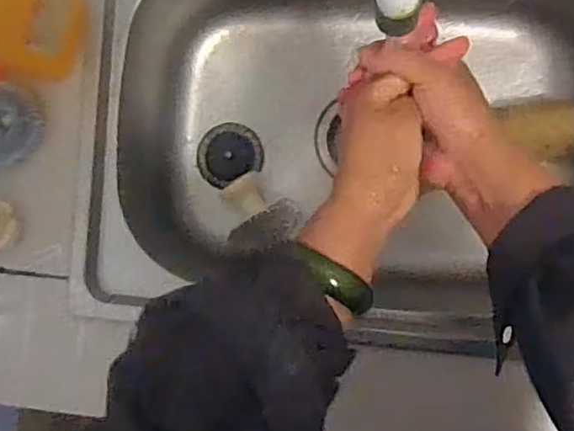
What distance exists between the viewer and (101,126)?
22.23 inches

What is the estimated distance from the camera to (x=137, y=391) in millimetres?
353

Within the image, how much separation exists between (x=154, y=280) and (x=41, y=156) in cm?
15.5

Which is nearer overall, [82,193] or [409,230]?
[82,193]

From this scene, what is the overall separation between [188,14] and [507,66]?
0.349m

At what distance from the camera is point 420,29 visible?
443 millimetres

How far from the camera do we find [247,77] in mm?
731

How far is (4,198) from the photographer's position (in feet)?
1.873

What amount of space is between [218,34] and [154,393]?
469 mm

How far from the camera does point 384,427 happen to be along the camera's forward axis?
546 millimetres

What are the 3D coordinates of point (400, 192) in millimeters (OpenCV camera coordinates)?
(75, -16, 427)

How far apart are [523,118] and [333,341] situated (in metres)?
0.364

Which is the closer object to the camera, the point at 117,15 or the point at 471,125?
the point at 471,125

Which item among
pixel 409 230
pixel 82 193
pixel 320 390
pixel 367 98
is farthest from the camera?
pixel 409 230

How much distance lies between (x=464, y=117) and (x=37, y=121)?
37.7 cm

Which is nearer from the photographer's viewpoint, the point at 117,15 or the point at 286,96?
the point at 117,15

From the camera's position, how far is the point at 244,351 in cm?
36.2

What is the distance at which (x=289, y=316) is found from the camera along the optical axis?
0.377 m

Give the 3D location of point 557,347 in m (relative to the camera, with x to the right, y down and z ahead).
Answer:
(0.137, 0.067, 0.337)

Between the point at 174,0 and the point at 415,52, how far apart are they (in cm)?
33.4

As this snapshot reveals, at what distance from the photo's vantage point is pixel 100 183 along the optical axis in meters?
0.566

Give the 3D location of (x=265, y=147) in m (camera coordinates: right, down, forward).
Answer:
(-0.027, -0.081, 0.749)

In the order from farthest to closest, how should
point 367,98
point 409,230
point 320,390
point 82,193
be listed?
point 409,230 > point 82,193 > point 367,98 > point 320,390
